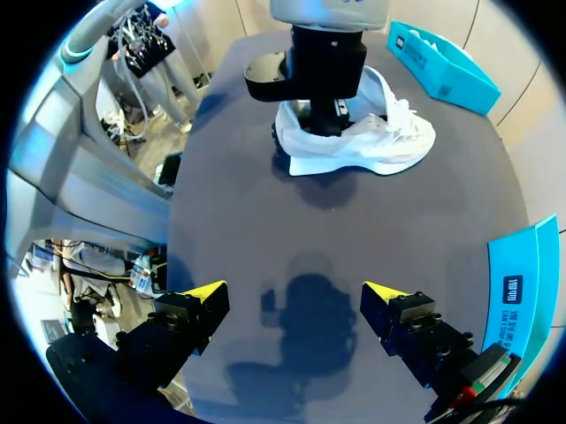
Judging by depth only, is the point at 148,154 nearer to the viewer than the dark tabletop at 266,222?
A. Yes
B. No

B

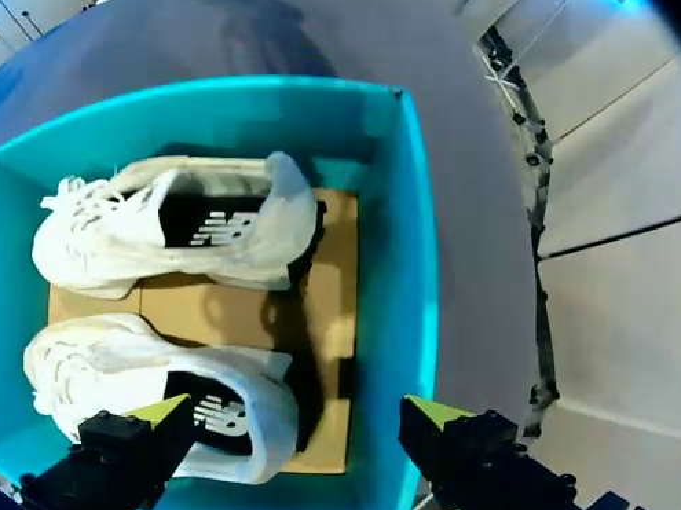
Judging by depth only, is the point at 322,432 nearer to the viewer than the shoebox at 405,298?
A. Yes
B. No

B

